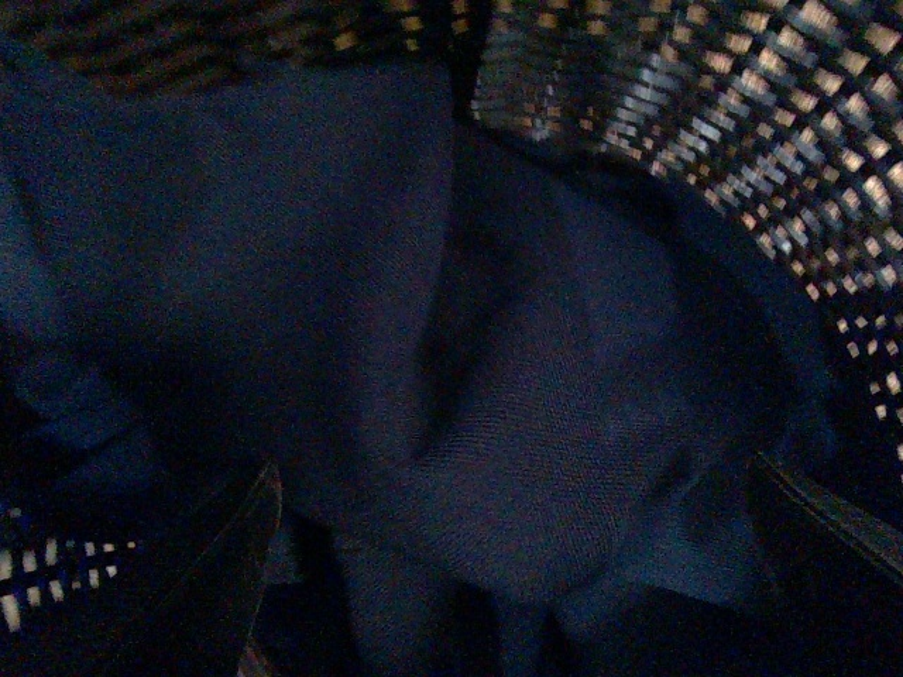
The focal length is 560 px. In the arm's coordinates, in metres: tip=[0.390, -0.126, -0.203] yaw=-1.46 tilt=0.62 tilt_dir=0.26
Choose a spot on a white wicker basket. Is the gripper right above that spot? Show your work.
White wicker basket: pixel (734, 127)
Going straight down, the gripper lands at: (496, 466)
Gap right in the picture ≈ 0.085 m
Gap up in the picture ≈ 0.115 m
Picture right, in the arm's axes = (cos(yaw), sin(yaw)) = (cos(-1.46), sin(-1.46)) = (0.111, -0.994)
Picture up, in the arm's axes = (-sin(yaw), cos(yaw)) = (0.994, 0.111)
Move = gap right · picture right + gap up · picture up = 0.085 · (0.111, -0.994) + 0.115 · (0.994, 0.111) = (0.124, -0.072) m
Target = tip + move = (0.390, -0.126) + (0.124, -0.072) = (0.514, -0.198) m
Length of the move = √(0.124² + (-0.072)²) = 0.143 m
Lined up (within 0.02 m)? 0.143 ≥ 0.02, so no
